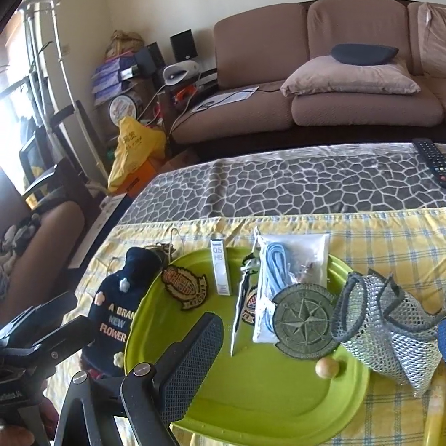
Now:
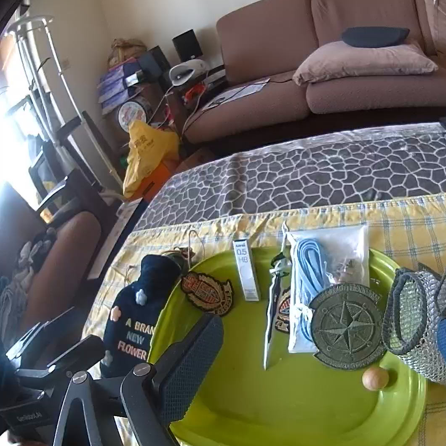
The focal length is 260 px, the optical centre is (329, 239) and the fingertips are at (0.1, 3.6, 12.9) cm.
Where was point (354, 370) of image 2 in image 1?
[309, 360]
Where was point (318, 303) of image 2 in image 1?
[280, 298]
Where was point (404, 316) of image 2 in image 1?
[351, 313]
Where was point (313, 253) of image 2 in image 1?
[279, 255]
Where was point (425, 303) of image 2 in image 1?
[367, 301]
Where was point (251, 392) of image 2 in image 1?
[218, 375]
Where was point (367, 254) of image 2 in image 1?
[326, 259]
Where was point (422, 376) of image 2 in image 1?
[365, 366]
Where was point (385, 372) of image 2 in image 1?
[336, 362]
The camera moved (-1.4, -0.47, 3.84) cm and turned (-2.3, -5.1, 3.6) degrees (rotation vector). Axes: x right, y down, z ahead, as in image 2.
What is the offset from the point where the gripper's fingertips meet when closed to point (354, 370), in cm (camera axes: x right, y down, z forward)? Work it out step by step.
In image 1: (309, 360)
Lens distortion: too large to triangulate
Depth by eye ≈ 22.6 cm
Right of the camera ≈ 2.4 cm
Down from the camera ≈ 12.6 cm
From the fingertips = (right, down, depth) - fingertips = (2.4, 12.6, 22.6) - (0.1, 3.6, 12.9) = (2.3, 9.0, 9.7) cm
Is that point where the fingertips would close? no
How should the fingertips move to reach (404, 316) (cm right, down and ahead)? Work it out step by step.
In image 1: (351, 313)
Lens distortion: too large to triangulate
Depth by eye ≈ 18.4 cm
Right of the camera ≈ 5.6 cm
Down from the camera ≈ 5.8 cm
From the fingertips = (right, down, depth) - fingertips = (5.6, 5.8, 18.4) - (0.1, 3.6, 12.9) = (5.5, 2.2, 5.5) cm
Is that point where the fingertips would close? no
